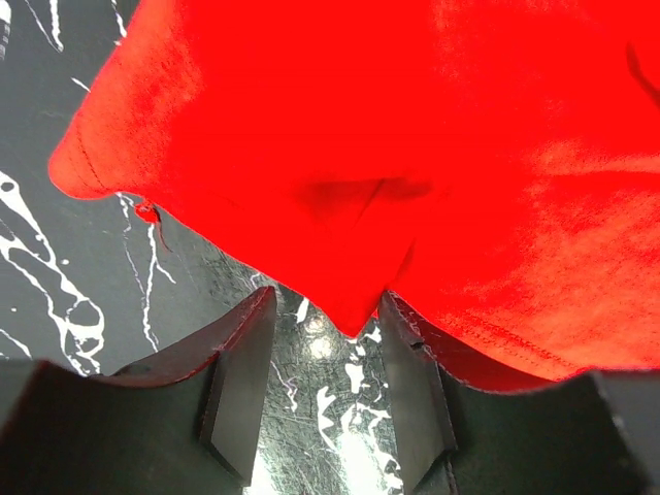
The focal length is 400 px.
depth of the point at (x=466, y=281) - 15 cm.
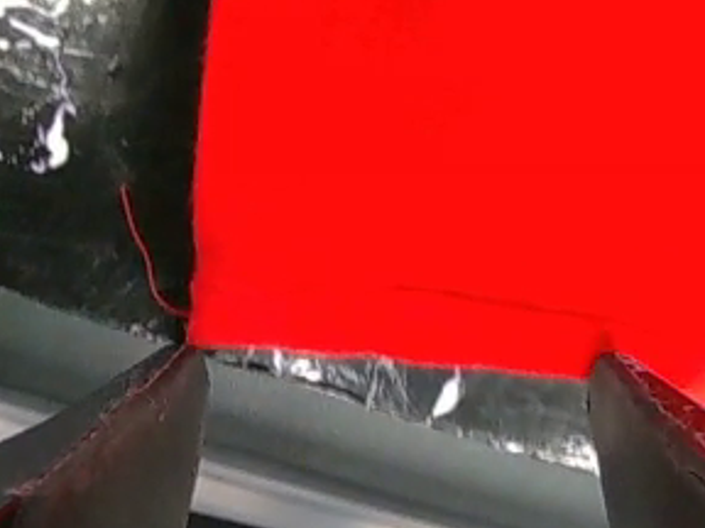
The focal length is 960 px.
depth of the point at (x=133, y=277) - 15 cm.
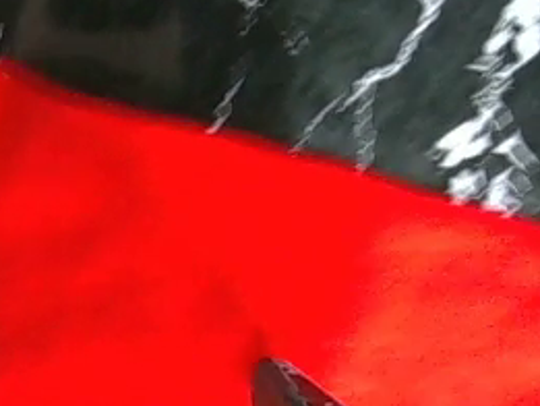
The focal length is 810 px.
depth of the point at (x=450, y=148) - 15 cm.
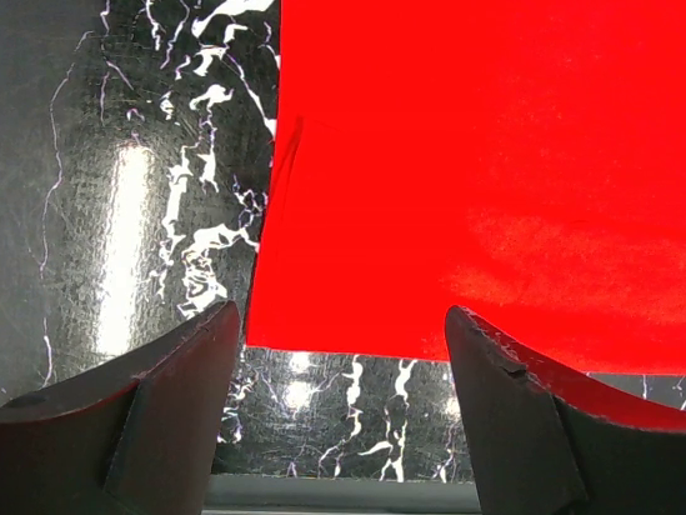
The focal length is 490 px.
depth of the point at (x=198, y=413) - 11 cm.
